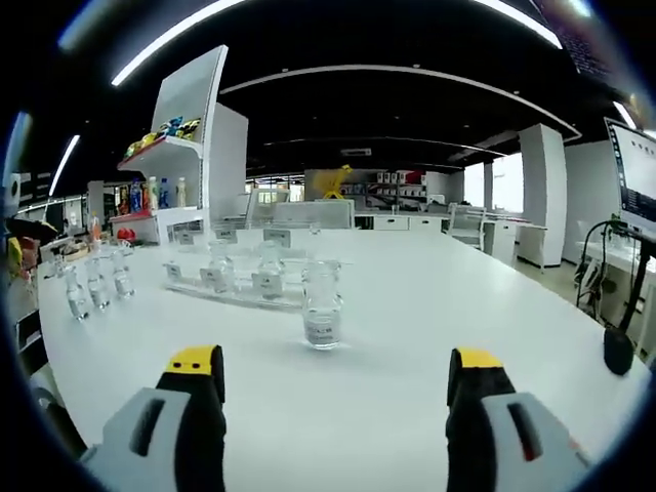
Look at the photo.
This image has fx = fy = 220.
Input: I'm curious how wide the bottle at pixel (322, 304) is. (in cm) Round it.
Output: Approx. 4 cm
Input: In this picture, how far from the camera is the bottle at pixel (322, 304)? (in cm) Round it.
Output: Approx. 21 cm
